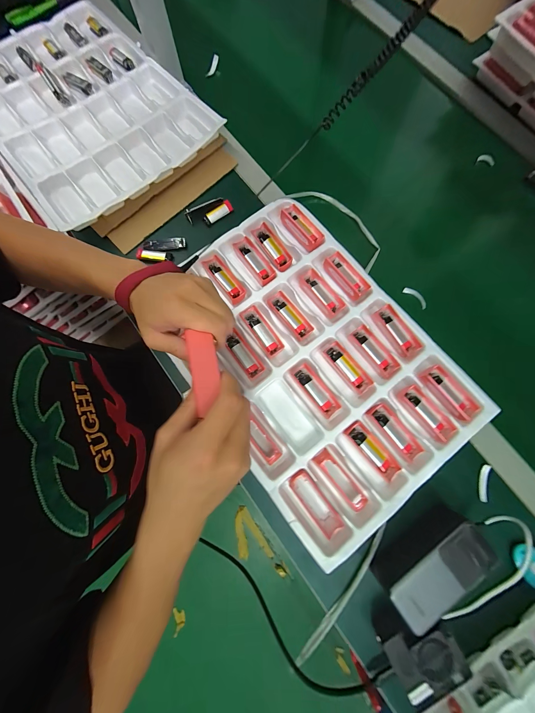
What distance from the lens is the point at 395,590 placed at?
27.0 centimetres

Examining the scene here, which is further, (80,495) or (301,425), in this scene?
(301,425)

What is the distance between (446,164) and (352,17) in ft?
1.30

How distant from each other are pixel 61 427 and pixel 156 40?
768mm

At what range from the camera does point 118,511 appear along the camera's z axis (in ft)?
0.82

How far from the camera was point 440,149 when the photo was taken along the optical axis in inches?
23.84

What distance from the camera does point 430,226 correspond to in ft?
2.58

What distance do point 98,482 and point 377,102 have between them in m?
0.85

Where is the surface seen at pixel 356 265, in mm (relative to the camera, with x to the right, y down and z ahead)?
(139, -143, 374)

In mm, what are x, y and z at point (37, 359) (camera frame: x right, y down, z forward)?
(-206, 3, 214)

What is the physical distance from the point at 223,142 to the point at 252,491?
58.9 cm

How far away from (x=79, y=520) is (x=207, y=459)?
0.442 feet

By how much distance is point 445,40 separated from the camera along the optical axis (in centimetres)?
47.6

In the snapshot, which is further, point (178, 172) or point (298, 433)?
point (178, 172)

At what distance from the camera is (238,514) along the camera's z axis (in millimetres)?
995

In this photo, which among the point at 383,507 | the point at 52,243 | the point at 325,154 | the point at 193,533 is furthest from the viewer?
the point at 325,154

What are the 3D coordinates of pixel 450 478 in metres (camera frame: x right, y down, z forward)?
(0.261, 0.173, 0.341)

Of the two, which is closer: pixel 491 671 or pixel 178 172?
pixel 491 671

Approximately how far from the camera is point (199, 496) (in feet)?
0.58

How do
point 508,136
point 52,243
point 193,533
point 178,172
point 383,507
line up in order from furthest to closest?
point 508,136
point 178,172
point 383,507
point 52,243
point 193,533

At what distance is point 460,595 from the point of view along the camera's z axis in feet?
0.86

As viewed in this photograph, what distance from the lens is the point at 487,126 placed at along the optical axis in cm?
48.7

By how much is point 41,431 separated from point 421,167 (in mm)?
938
